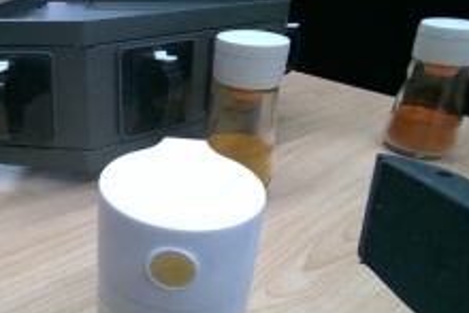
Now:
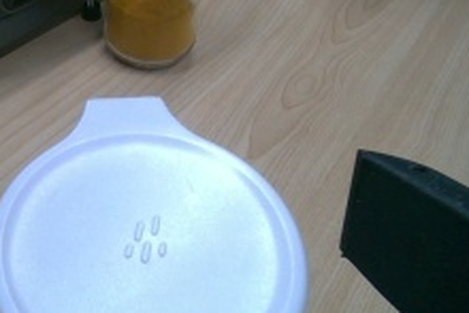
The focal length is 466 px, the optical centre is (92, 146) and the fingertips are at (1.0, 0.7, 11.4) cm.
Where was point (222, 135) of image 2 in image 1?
[283, 250]
